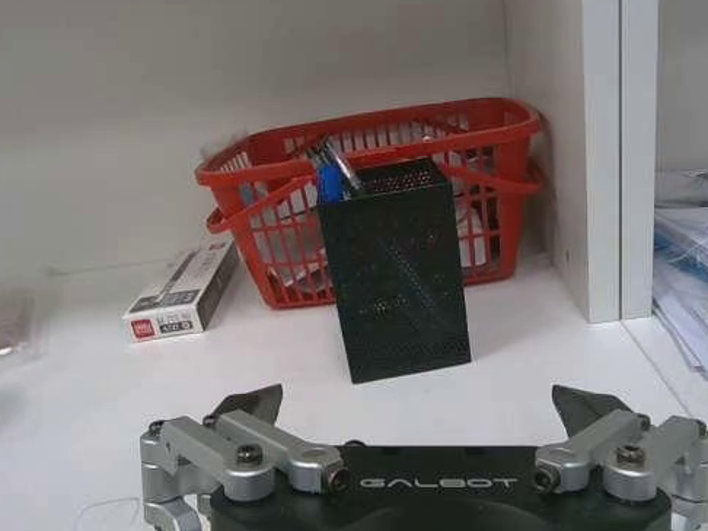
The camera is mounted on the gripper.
**Would you say point (264, 0) or point (561, 323) is farther from the camera?**
Point (264, 0).

**Along the viewing direction, how far away is the spot at (328, 184)? Spell it out.**
Thirty-one centimetres.

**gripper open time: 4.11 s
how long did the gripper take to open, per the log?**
4.11 s

**distance camera point (85, 47)
Spell it out.**
Fifty-four centimetres.

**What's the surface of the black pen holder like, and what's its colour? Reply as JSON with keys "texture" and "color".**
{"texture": "perforated mesh", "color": "black"}

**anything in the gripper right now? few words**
No, nothing held

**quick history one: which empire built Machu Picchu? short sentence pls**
The Inca Empire built Machu Picchu.

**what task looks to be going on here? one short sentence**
The robot seems to be facing a shelf, possibly to pick up or place something there.

**Let me know the depth of point (477, 323). Spell it out.**
Thirty-eight centimetres.

